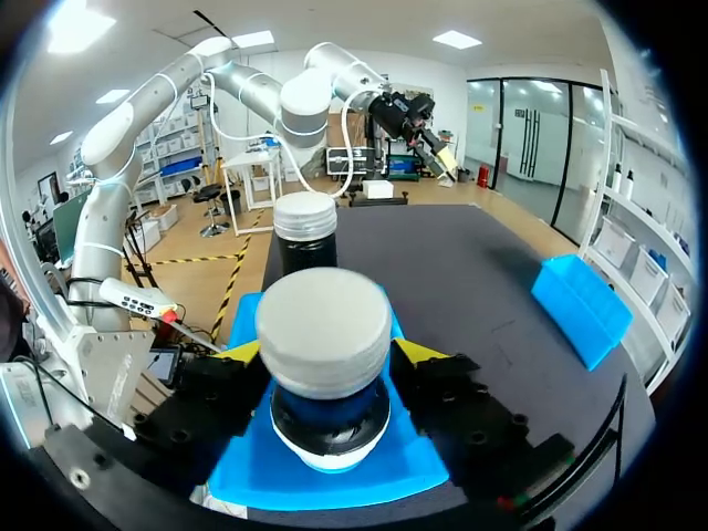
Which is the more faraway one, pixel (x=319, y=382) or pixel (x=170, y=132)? It's pixel (x=170, y=132).
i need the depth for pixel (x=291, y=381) Estimated at 2.5 inches.
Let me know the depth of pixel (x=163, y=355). About 24.6 inches.
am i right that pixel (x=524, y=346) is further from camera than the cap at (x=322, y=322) yes
